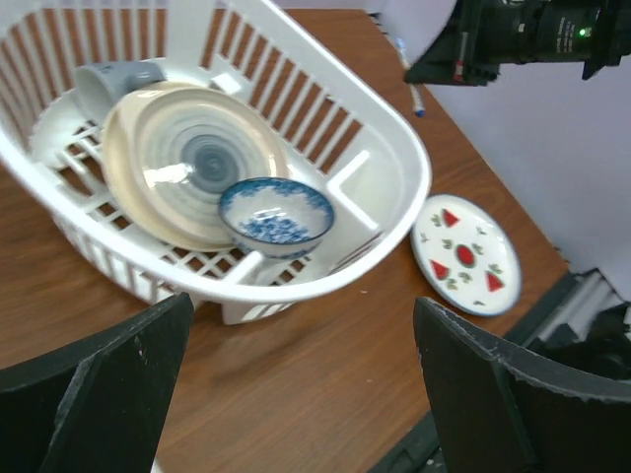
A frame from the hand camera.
> Which way, up or down in the image, would the beige plate seen at 187,157 have to slide to end up at the grey cup?
up
> Is the blue-patterned bowl seen at 276,211 down or up from the grey cup, going by the image?
down
> Along the horizontal axis of the image, is the grey cup left or right of the blue-patterned bowl seen at 276,211?
left
> In the camera image, which side of the beige plate seen at 187,157 is the gripper on: left or right?
right
